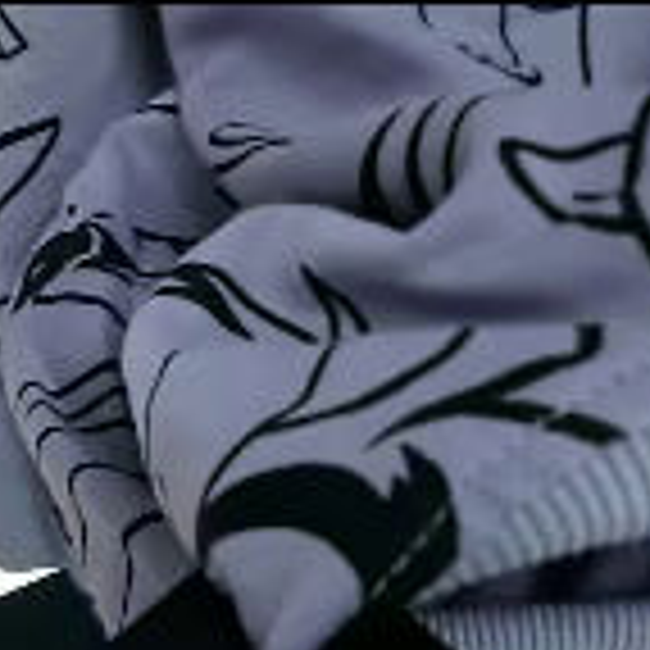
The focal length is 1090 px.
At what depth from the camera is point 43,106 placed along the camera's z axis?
25.6 centimetres

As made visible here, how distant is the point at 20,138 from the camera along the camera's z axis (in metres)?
0.26

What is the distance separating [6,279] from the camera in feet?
0.85

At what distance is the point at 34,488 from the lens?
0.29 m
